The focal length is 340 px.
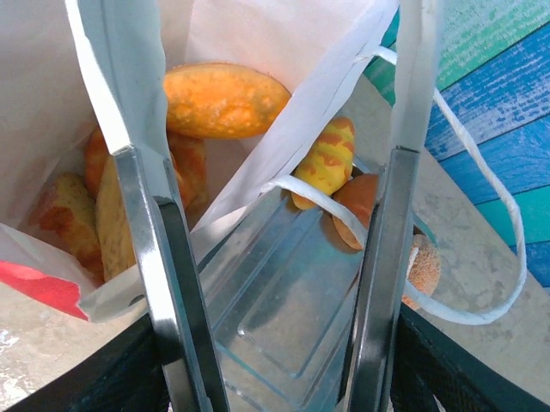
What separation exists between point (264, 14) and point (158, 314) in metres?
0.210

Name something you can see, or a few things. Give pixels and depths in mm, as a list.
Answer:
- paper bag (258, 43): 247 mm
- tray (275, 318): 367 mm

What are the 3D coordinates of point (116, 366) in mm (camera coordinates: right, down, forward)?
(-32, 33, 67)

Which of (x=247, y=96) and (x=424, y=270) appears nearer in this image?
(x=247, y=96)

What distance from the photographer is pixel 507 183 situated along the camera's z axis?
0.489 m

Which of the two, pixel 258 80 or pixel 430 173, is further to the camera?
pixel 430 173

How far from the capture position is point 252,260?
37.1 centimetres

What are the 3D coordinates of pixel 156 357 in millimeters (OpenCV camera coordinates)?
(-30, 39, 85)

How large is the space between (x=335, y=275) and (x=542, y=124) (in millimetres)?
318

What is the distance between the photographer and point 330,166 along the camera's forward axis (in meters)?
0.387

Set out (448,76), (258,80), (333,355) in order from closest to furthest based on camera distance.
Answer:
(258,80) < (333,355) < (448,76)

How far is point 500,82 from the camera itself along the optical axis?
41.3cm

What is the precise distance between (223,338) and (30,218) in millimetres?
205

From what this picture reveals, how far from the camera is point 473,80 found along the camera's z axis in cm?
43.0

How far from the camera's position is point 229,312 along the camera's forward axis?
349 millimetres

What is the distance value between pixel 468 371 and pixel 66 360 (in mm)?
331

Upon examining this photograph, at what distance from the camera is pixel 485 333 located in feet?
1.568

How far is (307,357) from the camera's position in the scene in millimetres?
370
